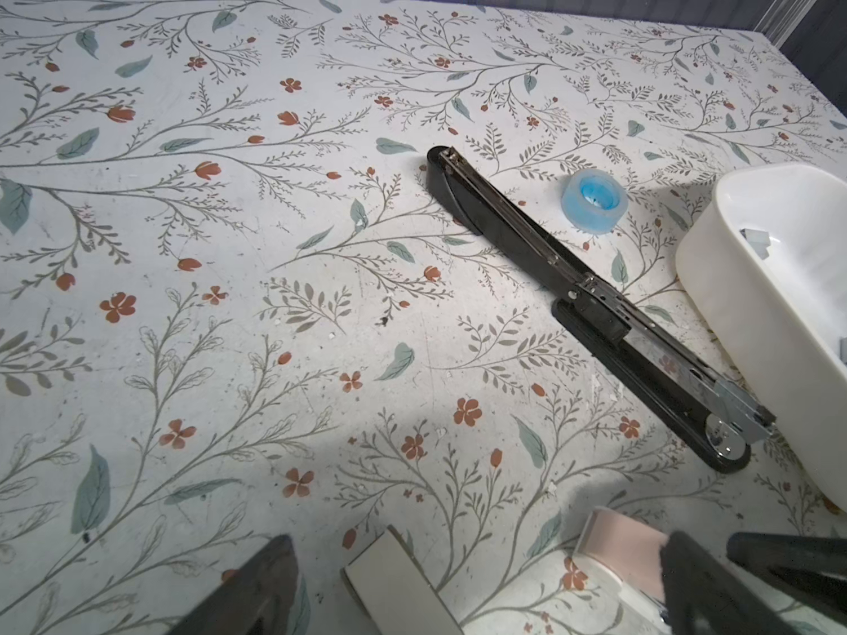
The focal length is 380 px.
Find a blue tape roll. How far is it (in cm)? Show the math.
Pixel: (596, 198)
Opposite edges: (567, 184), (619, 218)
Span in the image = √((619 - 567)² + (218 - 184)²) = 62 px
Real span ≈ 4.8 cm
Distance from the camera = focal length · real span / span in the image = 380 · 4.8 / 62 = 29.4 cm
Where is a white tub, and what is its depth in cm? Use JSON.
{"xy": [836, 259], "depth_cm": 32.5}
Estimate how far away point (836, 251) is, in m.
0.32
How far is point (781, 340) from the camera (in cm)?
23.7
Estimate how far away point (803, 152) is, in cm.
45.9
